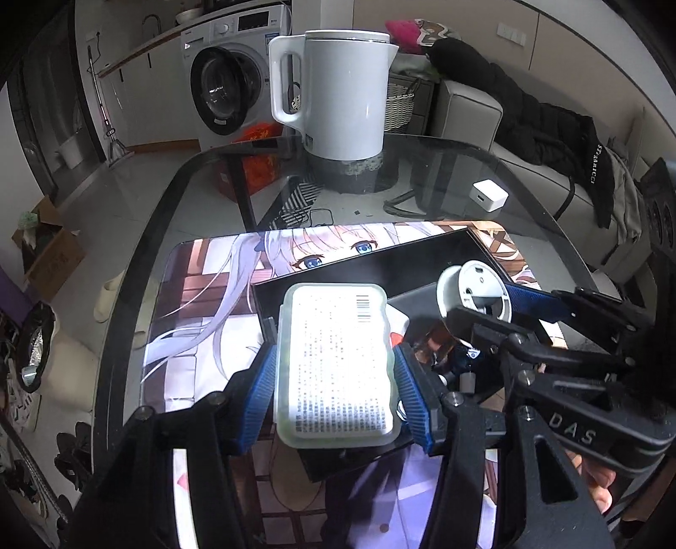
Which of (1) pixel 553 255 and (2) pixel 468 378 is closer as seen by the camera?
(2) pixel 468 378

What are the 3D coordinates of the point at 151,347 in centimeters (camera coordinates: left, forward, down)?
(17.5, 19.5, 6.3)

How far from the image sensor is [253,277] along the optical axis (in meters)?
0.248

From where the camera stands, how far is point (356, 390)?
0.337ft

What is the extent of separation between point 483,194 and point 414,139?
0.232m

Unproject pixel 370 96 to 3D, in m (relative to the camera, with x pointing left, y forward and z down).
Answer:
(-0.053, 0.323, -0.283)

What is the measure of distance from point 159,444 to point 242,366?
141 mm

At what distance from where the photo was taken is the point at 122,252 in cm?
84.7

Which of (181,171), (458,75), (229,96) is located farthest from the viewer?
(229,96)

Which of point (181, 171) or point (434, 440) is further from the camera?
point (181, 171)

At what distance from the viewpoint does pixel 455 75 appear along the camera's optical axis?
2.326 ft

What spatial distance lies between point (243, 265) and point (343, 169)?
0.230 metres

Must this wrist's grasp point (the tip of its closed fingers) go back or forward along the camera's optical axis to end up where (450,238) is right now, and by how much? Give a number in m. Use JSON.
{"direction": "forward", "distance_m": 0.059}

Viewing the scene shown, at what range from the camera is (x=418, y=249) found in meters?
0.191

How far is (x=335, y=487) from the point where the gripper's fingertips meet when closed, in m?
0.112

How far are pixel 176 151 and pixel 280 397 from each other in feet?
6.394

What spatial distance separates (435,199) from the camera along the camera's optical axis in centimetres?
34.1

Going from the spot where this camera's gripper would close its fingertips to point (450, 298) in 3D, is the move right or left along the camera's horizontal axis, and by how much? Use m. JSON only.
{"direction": "right", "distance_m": 0.067}

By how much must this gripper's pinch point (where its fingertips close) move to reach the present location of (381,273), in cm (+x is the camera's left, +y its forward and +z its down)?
(-3.6, 7.3, -4.0)

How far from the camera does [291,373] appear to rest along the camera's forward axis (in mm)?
105

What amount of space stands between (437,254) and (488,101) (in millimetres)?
792

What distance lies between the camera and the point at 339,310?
123 millimetres

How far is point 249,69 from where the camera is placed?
0.806 metres

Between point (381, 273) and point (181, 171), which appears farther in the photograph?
point (181, 171)

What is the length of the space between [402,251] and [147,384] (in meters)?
0.247

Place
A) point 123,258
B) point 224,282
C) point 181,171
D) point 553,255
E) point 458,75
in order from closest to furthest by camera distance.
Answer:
1. point 224,282
2. point 553,255
3. point 181,171
4. point 458,75
5. point 123,258

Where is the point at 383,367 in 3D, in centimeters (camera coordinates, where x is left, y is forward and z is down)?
(-2.1, 10.9, 3.8)
